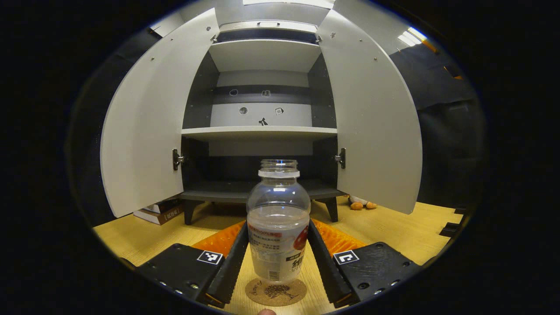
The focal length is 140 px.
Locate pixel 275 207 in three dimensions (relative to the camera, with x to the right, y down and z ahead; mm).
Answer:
(-3, 44, 106)

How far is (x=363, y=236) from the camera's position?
28.8 cm

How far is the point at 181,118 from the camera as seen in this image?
0.979 ft

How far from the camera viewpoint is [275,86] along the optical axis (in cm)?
60.5

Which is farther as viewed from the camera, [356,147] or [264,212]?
[356,147]

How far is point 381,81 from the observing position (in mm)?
182

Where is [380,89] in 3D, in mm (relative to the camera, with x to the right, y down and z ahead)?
(206, -163, 191)

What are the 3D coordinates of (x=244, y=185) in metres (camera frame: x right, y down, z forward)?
(-0.125, 0.106, 0.487)

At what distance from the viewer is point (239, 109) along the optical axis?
59.3 centimetres

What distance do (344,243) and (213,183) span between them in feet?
1.64

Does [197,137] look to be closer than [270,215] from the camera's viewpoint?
No

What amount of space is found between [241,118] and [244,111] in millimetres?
40

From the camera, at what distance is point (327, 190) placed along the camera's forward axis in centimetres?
39.4

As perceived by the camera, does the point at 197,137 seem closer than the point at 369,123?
No

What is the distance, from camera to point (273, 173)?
0.381ft

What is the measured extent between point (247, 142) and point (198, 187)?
0.29m

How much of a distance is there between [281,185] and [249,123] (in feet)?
1.81

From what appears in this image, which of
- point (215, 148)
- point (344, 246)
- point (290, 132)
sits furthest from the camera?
point (215, 148)

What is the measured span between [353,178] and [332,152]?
0.458ft

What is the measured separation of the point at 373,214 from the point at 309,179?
321 millimetres

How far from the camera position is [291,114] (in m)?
0.63

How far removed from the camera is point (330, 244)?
8.7cm

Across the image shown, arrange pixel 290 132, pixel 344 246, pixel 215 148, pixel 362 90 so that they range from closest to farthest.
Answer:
pixel 344 246 → pixel 362 90 → pixel 290 132 → pixel 215 148
